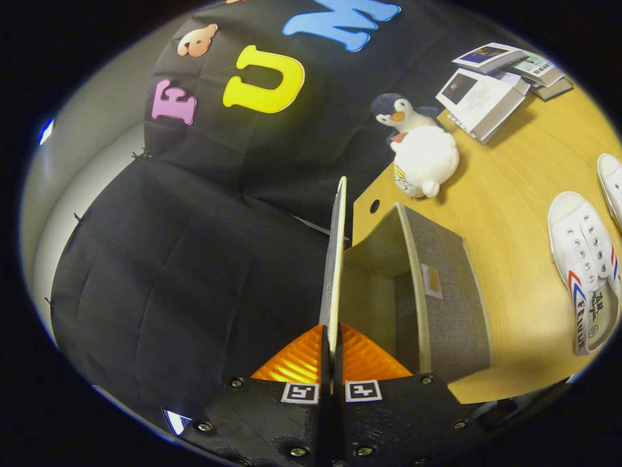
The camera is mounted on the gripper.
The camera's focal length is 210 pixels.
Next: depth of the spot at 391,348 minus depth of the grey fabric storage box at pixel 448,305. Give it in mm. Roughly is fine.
around 156 mm
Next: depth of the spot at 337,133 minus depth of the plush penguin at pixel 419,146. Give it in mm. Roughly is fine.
around 346 mm
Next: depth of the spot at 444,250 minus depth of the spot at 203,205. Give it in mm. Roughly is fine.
around -705 mm
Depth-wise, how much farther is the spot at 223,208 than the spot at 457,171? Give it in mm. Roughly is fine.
around 613 mm
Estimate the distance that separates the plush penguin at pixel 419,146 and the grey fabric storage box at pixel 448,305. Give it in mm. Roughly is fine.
around 365 mm
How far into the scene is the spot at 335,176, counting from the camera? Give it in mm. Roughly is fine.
around 893 mm
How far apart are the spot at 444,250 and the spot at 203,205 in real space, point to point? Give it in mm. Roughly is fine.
around 1015 mm
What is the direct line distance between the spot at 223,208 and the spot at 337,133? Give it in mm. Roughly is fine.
around 658 mm
